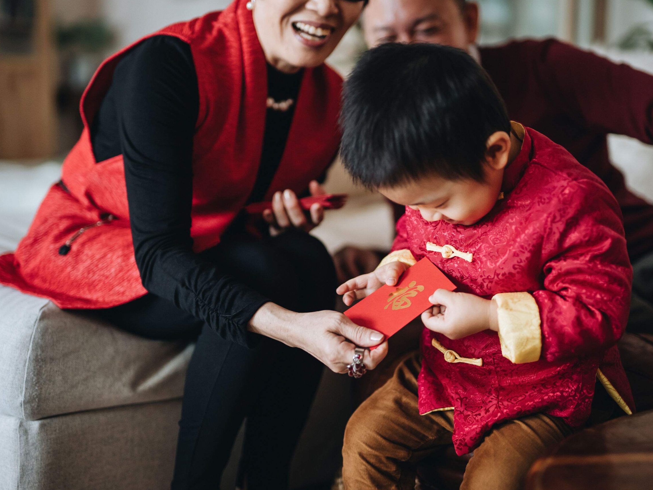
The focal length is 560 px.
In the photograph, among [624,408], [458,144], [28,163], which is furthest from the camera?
[28,163]

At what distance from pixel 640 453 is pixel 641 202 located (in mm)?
878

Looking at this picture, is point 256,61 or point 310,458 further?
point 310,458

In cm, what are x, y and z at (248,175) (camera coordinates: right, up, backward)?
(-14, 13, -101)

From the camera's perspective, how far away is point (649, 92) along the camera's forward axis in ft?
3.55

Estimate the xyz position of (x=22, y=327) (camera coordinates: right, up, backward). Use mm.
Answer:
(-481, -131, -894)

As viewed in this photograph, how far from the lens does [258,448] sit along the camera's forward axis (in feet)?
3.23

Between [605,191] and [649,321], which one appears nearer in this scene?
[605,191]

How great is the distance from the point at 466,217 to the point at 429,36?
2.13 ft

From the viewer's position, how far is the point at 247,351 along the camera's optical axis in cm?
86

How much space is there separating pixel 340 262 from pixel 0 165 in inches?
93.9

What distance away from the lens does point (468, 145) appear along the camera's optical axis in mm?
608

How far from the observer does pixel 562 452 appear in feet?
1.81

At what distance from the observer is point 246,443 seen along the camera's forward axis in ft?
3.27

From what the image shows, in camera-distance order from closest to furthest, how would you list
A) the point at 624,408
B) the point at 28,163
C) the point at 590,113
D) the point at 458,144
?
the point at 458,144 < the point at 624,408 < the point at 590,113 < the point at 28,163

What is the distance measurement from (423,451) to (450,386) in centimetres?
12

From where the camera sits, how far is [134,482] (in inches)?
39.0

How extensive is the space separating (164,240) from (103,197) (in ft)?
0.84

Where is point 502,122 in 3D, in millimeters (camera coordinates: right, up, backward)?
(202, 140, -632)

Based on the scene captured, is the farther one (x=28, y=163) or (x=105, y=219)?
(x=28, y=163)

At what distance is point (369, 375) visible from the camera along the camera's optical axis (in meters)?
0.94

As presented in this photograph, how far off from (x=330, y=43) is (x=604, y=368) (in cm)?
68

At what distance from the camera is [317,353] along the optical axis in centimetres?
72
